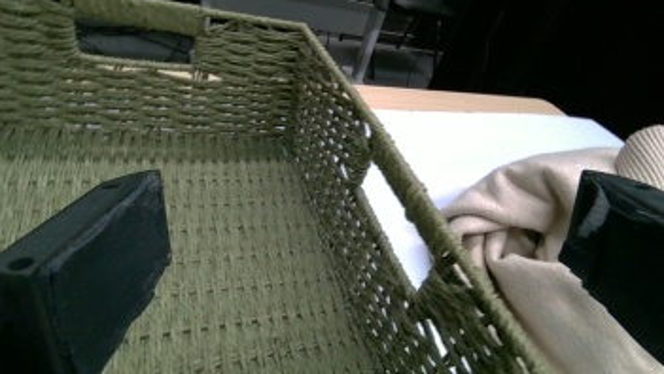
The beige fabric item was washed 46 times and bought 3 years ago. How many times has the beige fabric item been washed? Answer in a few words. 46 times
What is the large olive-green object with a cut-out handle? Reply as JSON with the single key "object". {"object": "basket"}
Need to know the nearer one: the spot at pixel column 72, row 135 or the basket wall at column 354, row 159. the basket wall at column 354, row 159
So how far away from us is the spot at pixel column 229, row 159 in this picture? about 35.3 cm
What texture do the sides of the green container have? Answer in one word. Woven
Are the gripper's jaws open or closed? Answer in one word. Open
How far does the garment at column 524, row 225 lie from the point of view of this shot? about 31.4 cm
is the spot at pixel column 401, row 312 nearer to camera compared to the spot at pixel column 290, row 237 yes
